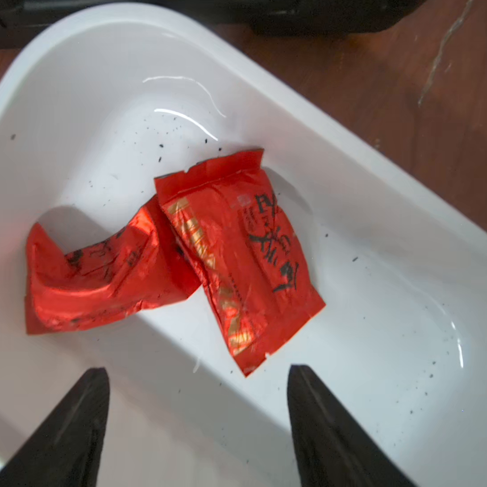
### Relative to the gripper, is the white storage box at (x=486, y=380) on the left? Write 1 for yes and 0 for no.
0

### I'd like to know the vertical offset, gripper frame, from my fingers' line to the red packet at (x=218, y=201). [cm] Round it.
3 up

### Still short of the white storage box at (x=486, y=380) after the jaws advance 2 cm straight ahead? Write 1 for yes and 0 for no.
1

### Tell me the along-axis distance from the gripper's tips to the red packet at (x=218, y=201). [cm] Round it. Just the number.
6

